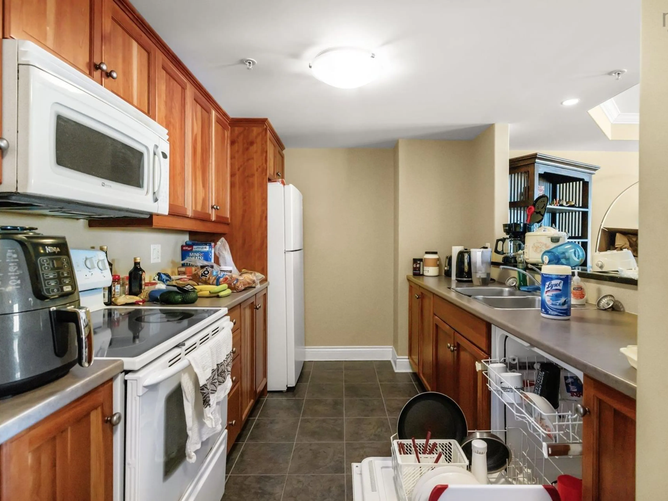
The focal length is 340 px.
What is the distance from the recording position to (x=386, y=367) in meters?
3.44

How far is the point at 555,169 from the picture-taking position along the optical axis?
2954 mm

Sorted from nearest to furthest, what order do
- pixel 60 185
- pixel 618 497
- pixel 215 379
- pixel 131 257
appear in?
pixel 618 497 → pixel 60 185 → pixel 215 379 → pixel 131 257

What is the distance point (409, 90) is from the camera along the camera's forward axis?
2.30 metres

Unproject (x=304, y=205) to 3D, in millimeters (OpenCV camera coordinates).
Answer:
(-304, -479, 3679)

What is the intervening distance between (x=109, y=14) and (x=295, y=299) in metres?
2.10

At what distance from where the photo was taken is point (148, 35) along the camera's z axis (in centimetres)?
167

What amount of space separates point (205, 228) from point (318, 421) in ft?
5.07

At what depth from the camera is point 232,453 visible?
79.7 inches

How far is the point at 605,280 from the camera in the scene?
5.17 feet

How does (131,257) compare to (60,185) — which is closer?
(60,185)

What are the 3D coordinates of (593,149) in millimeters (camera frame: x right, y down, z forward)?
(2840, -1098, 3618)

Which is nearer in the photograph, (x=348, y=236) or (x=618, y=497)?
(x=618, y=497)

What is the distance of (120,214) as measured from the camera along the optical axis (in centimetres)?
155

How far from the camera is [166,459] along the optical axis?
1161 mm

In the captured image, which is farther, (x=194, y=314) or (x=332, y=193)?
(x=332, y=193)

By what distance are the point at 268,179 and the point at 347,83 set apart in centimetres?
120

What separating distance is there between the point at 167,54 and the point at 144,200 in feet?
2.85

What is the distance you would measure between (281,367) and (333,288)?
3.57 ft

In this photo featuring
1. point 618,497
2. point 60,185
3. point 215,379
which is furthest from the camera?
point 215,379

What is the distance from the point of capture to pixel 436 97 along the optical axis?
94.7 inches

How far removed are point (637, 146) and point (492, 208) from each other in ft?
5.30

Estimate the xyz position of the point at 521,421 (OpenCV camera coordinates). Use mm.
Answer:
(712, 646, 1266)
